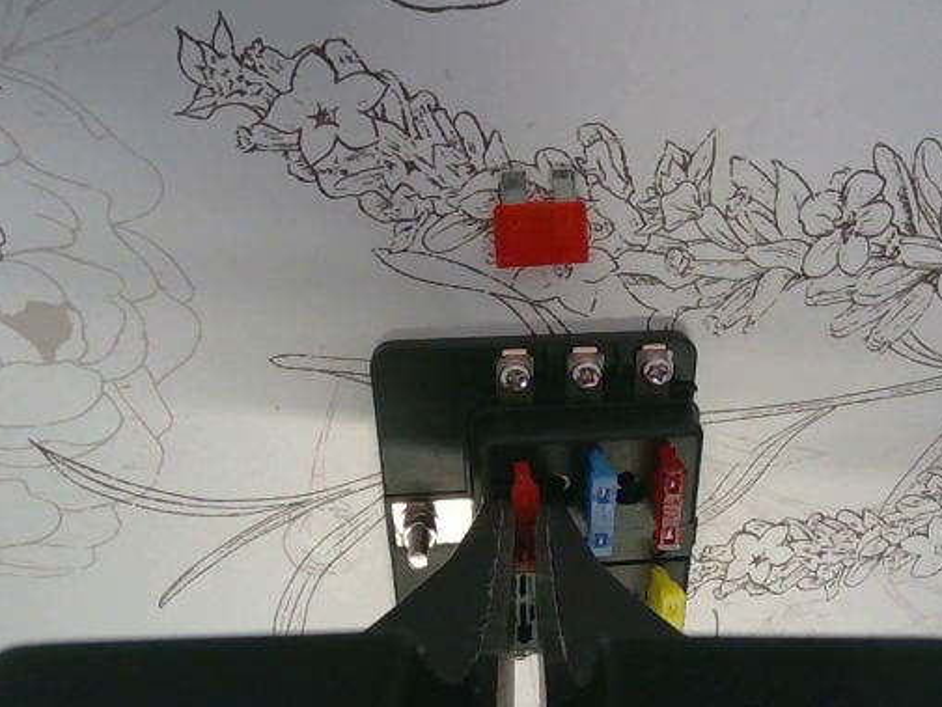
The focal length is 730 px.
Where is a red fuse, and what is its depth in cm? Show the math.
Location: (538, 232)
Opposite edges: (495, 220), (587, 216)
Size in the image = √((587 - 495)² + (220 - 216)²) = 92 px
Real size ≈ 1.8 cm
Depth = focal length · real size / size in the image = 730 · 1.8 / 92 = 14.3 cm
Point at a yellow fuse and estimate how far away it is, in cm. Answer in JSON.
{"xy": [666, 596], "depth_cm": 16.2}
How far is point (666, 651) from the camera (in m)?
0.03
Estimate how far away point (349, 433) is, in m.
0.17
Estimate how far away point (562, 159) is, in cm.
14.4
